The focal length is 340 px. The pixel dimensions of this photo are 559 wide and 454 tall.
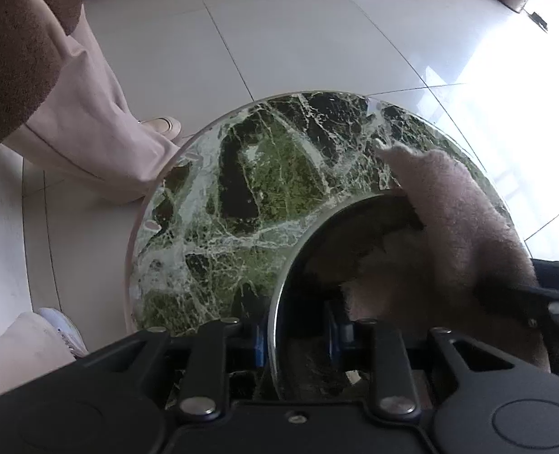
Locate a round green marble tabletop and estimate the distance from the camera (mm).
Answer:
[218, 207], 203 mm

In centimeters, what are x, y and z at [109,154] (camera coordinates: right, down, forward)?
(-26.0, -11.0, 46.2)

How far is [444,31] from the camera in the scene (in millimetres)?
1144

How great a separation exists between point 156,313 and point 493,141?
1123 millimetres

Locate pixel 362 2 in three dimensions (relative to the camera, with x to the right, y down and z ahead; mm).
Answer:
(326, -921, 1135)

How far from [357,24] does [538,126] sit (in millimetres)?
815

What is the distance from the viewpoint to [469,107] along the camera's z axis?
96.9 cm

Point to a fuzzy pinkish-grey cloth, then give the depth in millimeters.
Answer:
(449, 216), 132 millimeters

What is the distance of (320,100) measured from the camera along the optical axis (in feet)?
0.810

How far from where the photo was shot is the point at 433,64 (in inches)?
40.53

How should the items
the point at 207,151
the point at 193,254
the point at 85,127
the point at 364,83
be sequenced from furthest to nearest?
1. the point at 364,83
2. the point at 85,127
3. the point at 207,151
4. the point at 193,254

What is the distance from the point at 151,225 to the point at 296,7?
3.893 feet

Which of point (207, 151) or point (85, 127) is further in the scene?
point (85, 127)

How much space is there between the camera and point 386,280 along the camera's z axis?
0.465 feet

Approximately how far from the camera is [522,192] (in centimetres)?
86.0

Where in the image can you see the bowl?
(312,242)

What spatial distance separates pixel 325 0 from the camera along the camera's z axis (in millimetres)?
1102

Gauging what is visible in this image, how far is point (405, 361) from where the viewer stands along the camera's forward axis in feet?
0.248

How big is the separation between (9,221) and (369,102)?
743 mm

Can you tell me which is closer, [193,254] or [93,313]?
[193,254]
